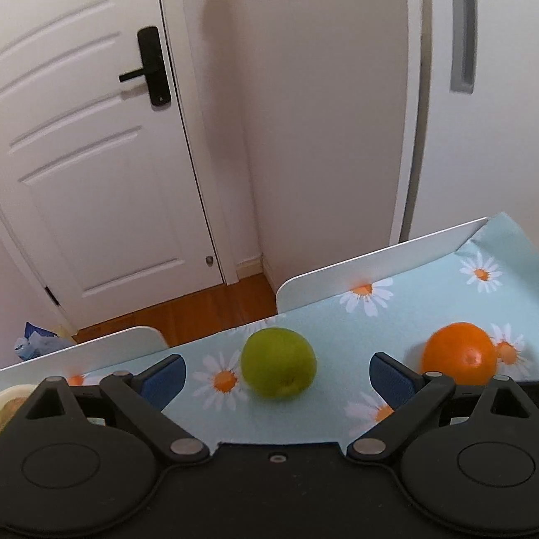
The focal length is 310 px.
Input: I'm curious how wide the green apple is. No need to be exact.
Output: About 5 centimetres.
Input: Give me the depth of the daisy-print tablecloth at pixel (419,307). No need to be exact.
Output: About 27 centimetres.
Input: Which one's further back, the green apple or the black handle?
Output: The black handle.
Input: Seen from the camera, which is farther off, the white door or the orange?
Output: The white door.
